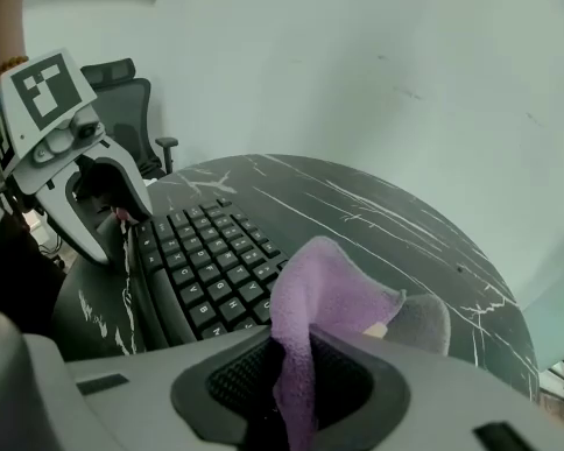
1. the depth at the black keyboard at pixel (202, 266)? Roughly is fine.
It's 14 centimetres away.
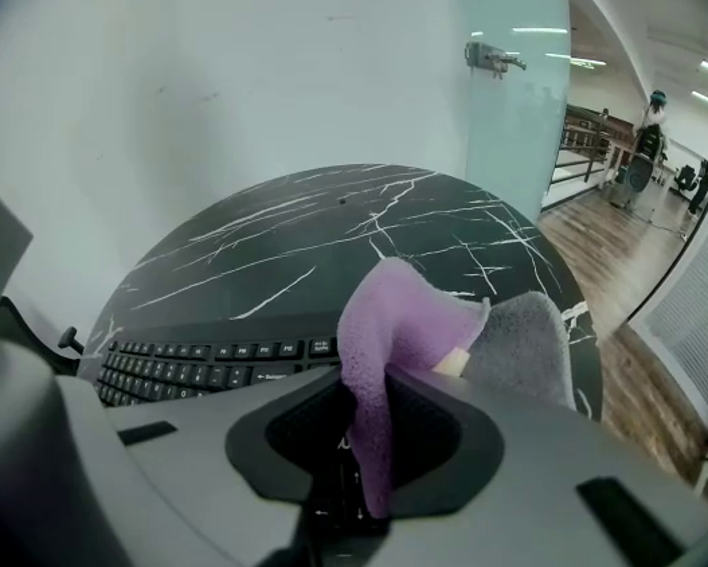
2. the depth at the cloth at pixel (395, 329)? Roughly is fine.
It's 12 centimetres away.
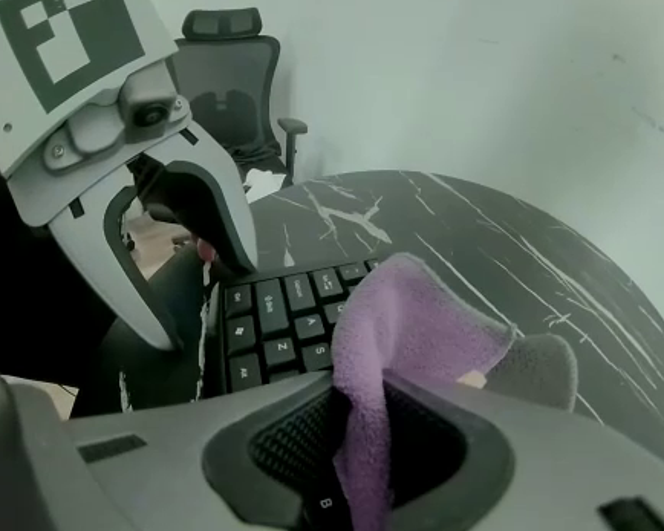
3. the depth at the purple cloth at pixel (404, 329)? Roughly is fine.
It's 12 centimetres away.
